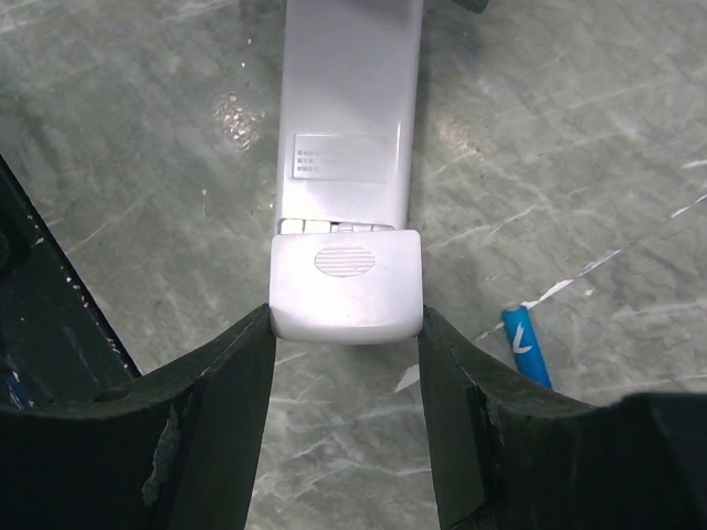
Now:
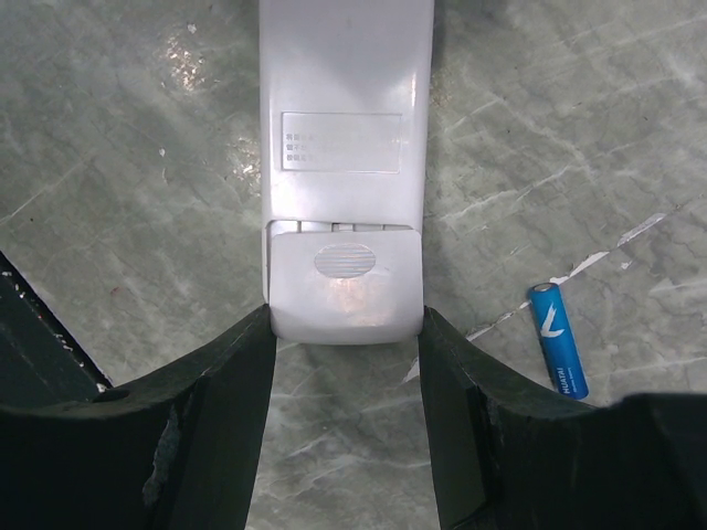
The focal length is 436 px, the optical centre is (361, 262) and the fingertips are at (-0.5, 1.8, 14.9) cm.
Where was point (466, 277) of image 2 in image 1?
[448, 300]
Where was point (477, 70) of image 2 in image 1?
[455, 128]
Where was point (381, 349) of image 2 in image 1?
[375, 361]
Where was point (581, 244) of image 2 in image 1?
[548, 273]
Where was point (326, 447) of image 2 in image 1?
[325, 451]
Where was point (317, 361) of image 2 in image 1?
[320, 370]
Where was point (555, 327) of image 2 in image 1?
[523, 343]
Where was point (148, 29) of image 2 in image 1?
[200, 99]
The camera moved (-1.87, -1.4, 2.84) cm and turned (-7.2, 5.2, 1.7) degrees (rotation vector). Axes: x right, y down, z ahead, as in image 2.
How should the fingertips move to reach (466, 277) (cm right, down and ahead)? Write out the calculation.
Same point in image 1: (448, 300)
Lens distortion: small
Without the rotation = (448, 300) rotated by (7.2, -5.2, -1.7) degrees = (408, 243)
Disparity in x = 408 - 466 = -58 px
Pixels from centre = 408 - 361 = 47 px
Depth = (focal length × move right - pixels from centre × move ahead) / disparity = (436 × (-1.87) - 47 × 2.84) / (-58) = (-815.32 - 133.48) / (-58) = -948.8 / (-58) = 16.4 cm
Right of the camera = (x - centre x) × depth / focal length = (466 - 361) × 16.4 / 436 = 3.9 cm
Down from the camera = (y - centre y) × depth / focal length = (277 - 262) × 16.4 / 436 = 0.6 cm
From the fingertips = (right, down, depth) - fingertips = (3.9, 0.6, 16.4) - (-0.5, 1.8, 14.9) = (4.4, -1.2, 1.5) cm
Is that point where the fingertips would close? no
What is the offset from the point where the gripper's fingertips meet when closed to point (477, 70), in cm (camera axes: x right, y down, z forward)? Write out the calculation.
Same point in image 1: (455, 128)
Lens distortion: small
Without the rotation = (455, 128) rotated by (7.2, -5.2, -1.7) degrees = (413, 66)
Disparity in x = 413 - 477 = -64 px
Pixels from centre = 413 - 361 = 52 px
Depth = (focal length × move right - pixels from centre × move ahead) / disparity = (436 × (-1.87) - 52 × 2.84) / (-64) = (-815.32 - 147.68) / (-64) = -963 / (-64) = 15.0 cm
Right of the camera = (x - centre x) × depth / focal length = (477 - 361) × 15.0 / 436 = 4.0 cm
Down from the camera = (y - centre y) × depth / focal length = (70 - 262) × 15.0 / 436 = -6.6 cm
From the fingertips = (right, down, depth) - fingertips = (4.0, -6.6, 15.0) - (-0.5, 1.8, 14.9) = (4.5, -8.4, 0.1) cm
Is that point where the fingertips would close? no
